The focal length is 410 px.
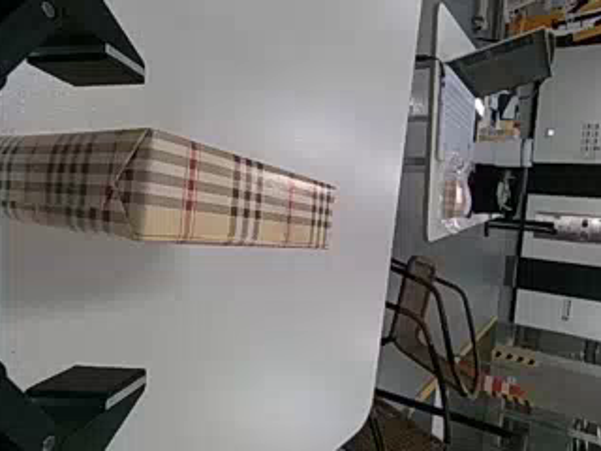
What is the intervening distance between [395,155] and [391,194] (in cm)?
5.1

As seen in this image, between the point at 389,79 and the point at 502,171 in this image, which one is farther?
the point at 502,171

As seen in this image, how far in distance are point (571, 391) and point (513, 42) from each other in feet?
24.386

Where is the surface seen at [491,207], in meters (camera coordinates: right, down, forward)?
(0.681, -0.064, 1.396)

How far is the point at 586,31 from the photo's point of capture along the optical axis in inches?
196.77

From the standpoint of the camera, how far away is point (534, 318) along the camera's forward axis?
911.9 cm

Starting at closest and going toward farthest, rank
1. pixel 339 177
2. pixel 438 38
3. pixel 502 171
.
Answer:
pixel 339 177 < pixel 438 38 < pixel 502 171

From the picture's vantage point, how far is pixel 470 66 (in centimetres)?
102.8

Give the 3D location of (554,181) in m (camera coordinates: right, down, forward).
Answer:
(5.975, -1.037, 9.010)

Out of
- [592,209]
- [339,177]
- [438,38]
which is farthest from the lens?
[592,209]

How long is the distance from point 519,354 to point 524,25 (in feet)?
17.994

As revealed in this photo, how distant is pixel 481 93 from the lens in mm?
1223

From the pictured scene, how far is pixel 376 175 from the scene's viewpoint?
478mm

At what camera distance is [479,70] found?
1049 mm

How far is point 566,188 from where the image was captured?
8.860 m

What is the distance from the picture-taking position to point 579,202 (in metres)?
8.694

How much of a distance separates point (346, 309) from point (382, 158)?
0.184 m

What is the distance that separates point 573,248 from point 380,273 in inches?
403.39

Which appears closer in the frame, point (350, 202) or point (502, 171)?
point (350, 202)

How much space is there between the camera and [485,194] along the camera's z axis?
1369 mm

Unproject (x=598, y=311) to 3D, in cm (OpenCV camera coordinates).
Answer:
(656.4, 189.4, 836.5)

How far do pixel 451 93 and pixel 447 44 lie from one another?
124 millimetres

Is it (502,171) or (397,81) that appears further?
(502,171)
